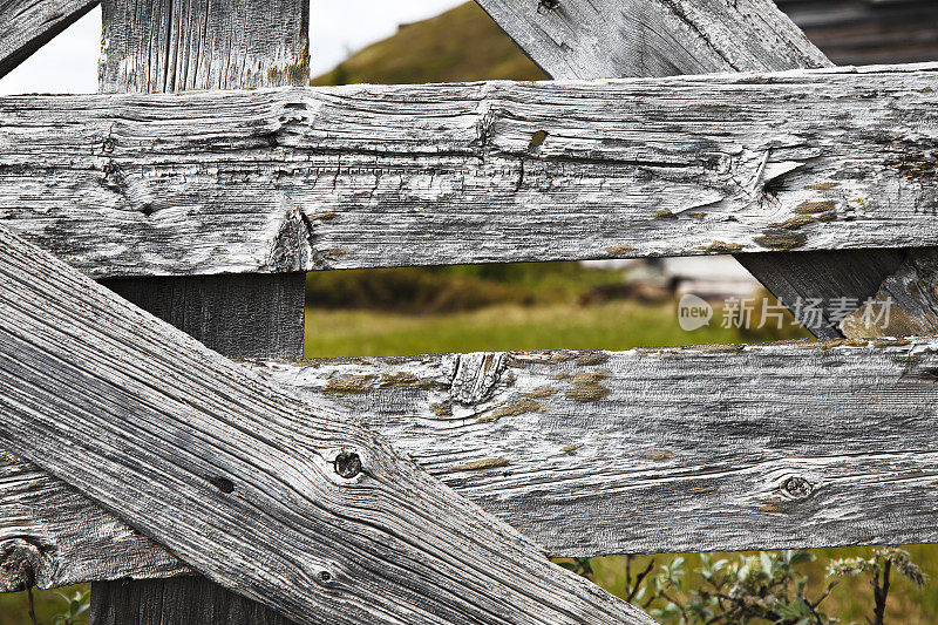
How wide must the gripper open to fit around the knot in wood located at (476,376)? About 3.3 centimeters
